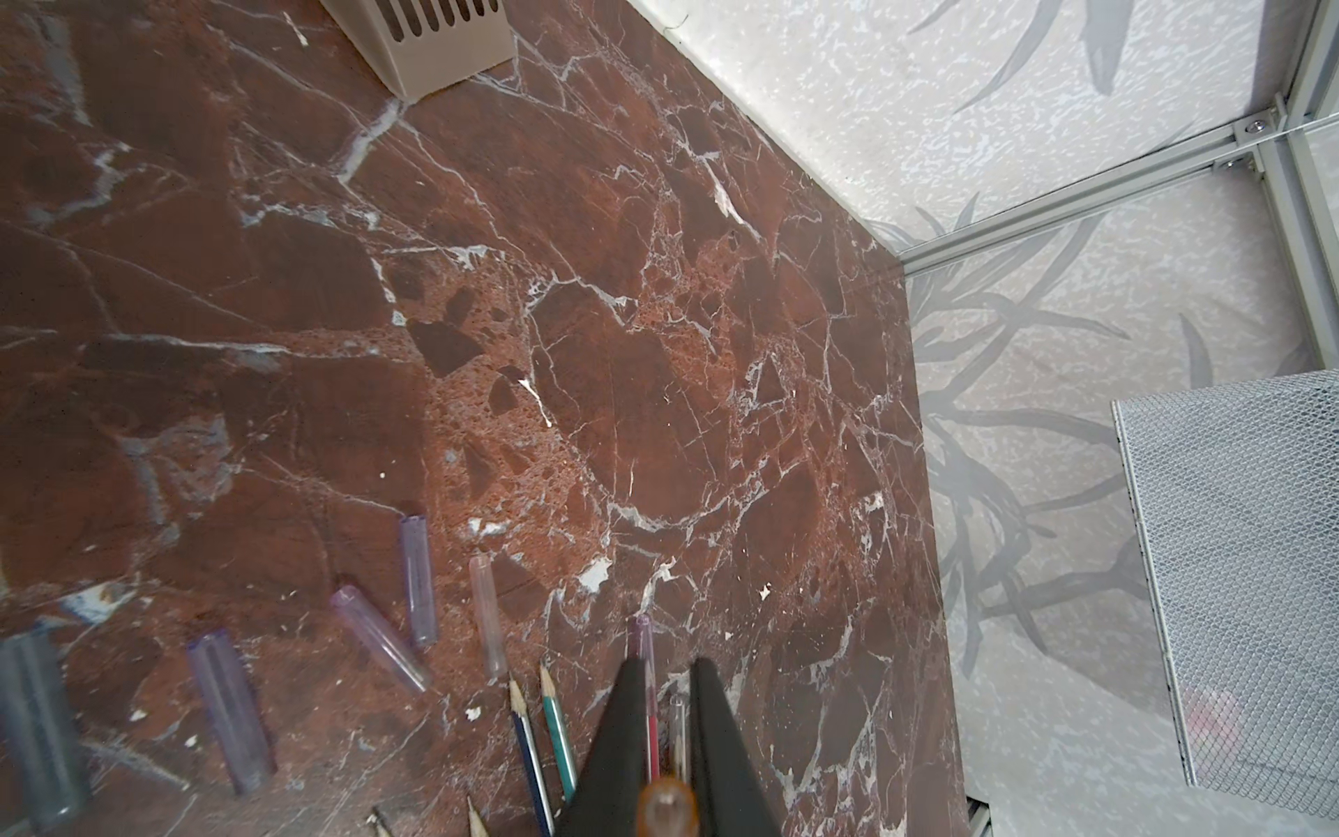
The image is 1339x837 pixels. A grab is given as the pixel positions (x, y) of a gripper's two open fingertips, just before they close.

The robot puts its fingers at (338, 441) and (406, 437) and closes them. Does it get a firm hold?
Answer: No

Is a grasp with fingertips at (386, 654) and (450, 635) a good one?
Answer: No

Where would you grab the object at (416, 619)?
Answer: [[381, 582], [444, 567]]

